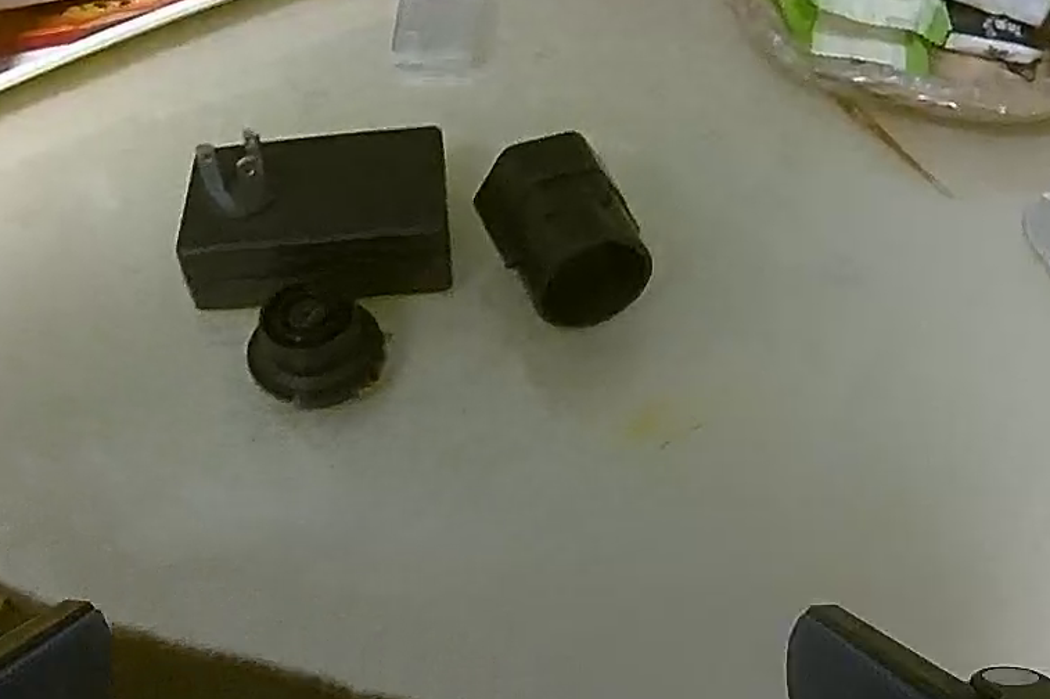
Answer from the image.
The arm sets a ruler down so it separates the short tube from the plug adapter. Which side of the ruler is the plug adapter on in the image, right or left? left
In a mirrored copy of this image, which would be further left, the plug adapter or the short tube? the short tube
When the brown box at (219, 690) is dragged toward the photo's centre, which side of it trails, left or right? left
